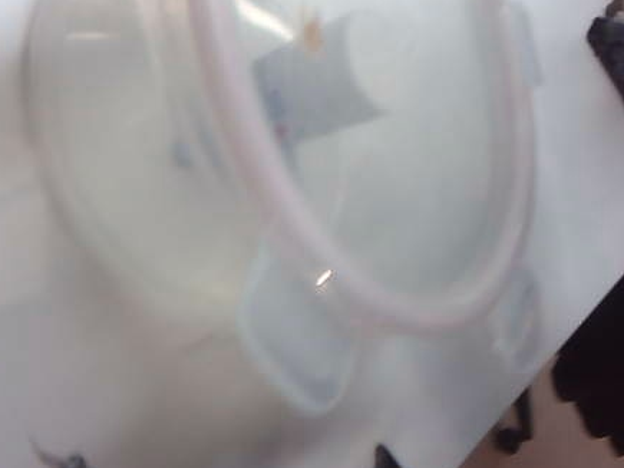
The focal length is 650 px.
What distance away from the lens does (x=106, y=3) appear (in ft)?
0.67

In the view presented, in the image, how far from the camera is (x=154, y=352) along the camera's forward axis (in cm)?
20.0

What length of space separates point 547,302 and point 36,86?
355mm

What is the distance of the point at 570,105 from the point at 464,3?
337 mm

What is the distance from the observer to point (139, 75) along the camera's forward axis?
209 millimetres

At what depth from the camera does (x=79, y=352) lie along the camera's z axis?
0.18m

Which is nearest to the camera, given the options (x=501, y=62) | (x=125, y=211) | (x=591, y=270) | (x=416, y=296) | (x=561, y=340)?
(x=416, y=296)

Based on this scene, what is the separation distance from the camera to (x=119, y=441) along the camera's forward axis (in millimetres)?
188

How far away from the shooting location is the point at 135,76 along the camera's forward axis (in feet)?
0.68

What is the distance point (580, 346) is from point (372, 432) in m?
1.34

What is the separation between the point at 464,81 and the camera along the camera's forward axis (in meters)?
0.23

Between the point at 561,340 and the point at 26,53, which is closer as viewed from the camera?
the point at 26,53

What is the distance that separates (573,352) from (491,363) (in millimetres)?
1238

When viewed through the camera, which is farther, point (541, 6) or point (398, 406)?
point (541, 6)

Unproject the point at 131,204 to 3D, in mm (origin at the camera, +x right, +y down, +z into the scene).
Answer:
(-56, -9, 201)

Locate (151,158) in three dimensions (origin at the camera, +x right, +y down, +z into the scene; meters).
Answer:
(-0.052, -0.024, 0.209)

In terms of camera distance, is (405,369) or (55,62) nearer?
(55,62)

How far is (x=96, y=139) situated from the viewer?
195mm

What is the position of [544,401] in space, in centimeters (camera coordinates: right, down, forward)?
(67.2, 48.3, 193.1)

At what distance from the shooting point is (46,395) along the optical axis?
17.3cm

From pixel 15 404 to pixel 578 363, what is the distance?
148.9 centimetres

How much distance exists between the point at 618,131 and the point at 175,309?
1.797ft

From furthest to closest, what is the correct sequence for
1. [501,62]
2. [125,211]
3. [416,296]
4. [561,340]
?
[561,340]
[501,62]
[125,211]
[416,296]
